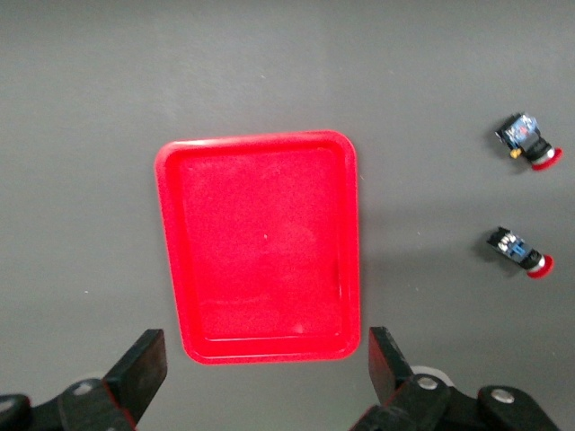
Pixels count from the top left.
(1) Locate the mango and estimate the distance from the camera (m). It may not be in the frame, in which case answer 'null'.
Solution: null
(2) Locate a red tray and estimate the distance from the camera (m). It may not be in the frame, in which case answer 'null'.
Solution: column 260, row 242, 0.504 m
